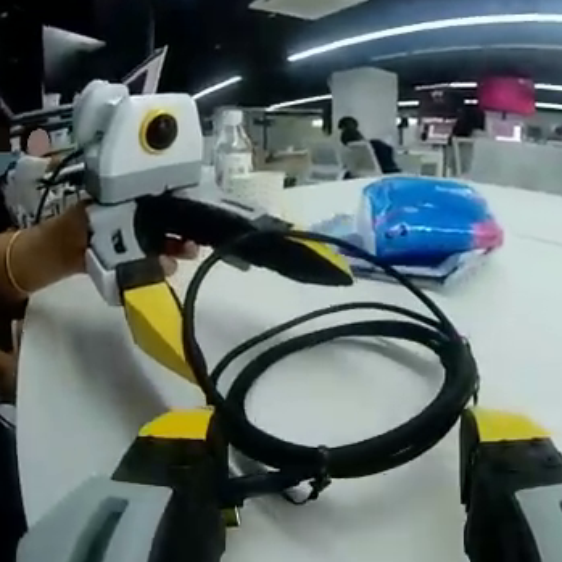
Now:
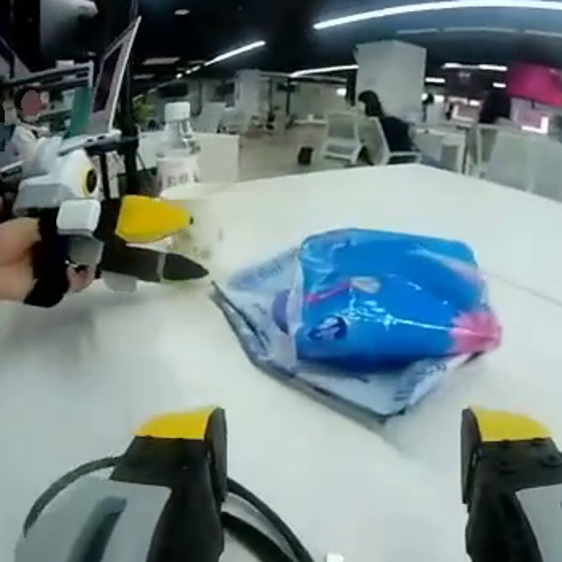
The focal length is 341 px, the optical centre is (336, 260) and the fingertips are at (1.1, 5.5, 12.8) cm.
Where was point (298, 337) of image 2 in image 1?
[377, 239]
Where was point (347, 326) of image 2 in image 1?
[407, 229]
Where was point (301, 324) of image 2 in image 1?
[376, 233]
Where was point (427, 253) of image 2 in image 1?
[445, 189]
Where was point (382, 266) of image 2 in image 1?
[420, 199]
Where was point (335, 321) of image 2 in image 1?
[400, 226]
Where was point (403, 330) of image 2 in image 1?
[439, 234]
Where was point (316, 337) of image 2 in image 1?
[389, 236]
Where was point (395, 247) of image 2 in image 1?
[425, 187]
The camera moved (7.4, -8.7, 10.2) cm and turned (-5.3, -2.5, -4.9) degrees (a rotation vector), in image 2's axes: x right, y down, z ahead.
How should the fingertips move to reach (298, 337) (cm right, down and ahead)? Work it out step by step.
Same point in image 1: (377, 239)
Lens distortion: small
With the camera's turn undone = (377, 239) rotated by (5.3, 2.5, 4.9) degrees = (396, 211)
Shift in y = 211 - 337 = -126 px
Pixels from centre = 211 - 260 = -49 px
Depth = (focal length × move down - pixels from centre × move ahead) / shift = (341 × (-8.7) - (-49) × 10.2) / (-126) = (-2966.7 - (-499.8)) / (-126) = -2466.9 / (-126) = 19.6 cm
Right of the camera = (x - centre x) × depth / focal length = (298 - 336) × 19.6 / 341 = -2.2 cm
Down from the camera = (y - centre y) × depth / focal length = (337 - 260) × 19.6 / 341 = 4.4 cm
From the fingertips = (right, down, depth) - fingertips = (-2.2, 4.4, 19.6) - (1.1, 5.5, 12.8) = (-3.3, -1.1, 6.8) cm
Between the fingers? no
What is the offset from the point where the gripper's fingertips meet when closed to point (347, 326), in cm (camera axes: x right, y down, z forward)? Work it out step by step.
Same point in image 1: (407, 229)
Lens distortion: small
With the camera's turn undone = (407, 229) rotated by (5.3, 2.5, 4.9) degrees = (427, 203)
Shift in y = 203 - 326 = -123 px
Pixels from centre = 203 - 260 = -57 px
Depth = (focal length × move down - pixels from centre × move ahead) / shift = (341 × (-8.7) - (-57) × 10.2) / (-123) = (-2966.7 - (-581.4)) / (-123) = -2385.3 / (-123) = 19.4 cm
Right of the camera = (x - centre x) × depth / focal length = (347 - 336) × 19.4 / 341 = 0.6 cm
Down from the camera = (y - centre y) × depth / focal length = (326 - 260) × 19.4 / 341 = 3.8 cm
From the fingertips = (right, down, depth) - fingertips = (0.6, 3.8, 19.4) - (1.1, 5.5, 12.8) = (-0.5, -1.7, 6.6) cm
Between the fingers? no
